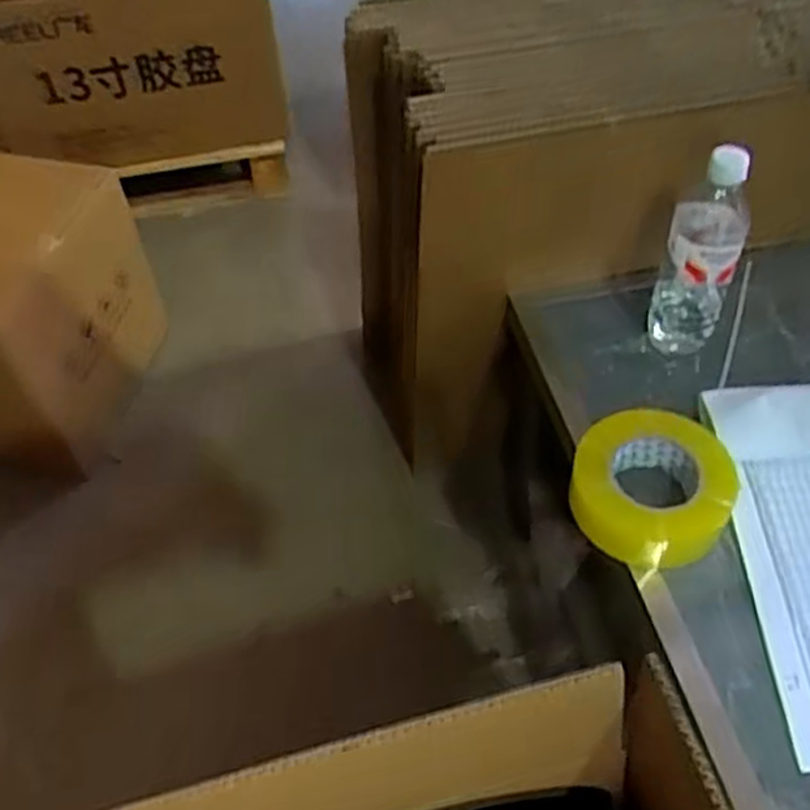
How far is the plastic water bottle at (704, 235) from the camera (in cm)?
81.5
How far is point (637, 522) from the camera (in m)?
0.72
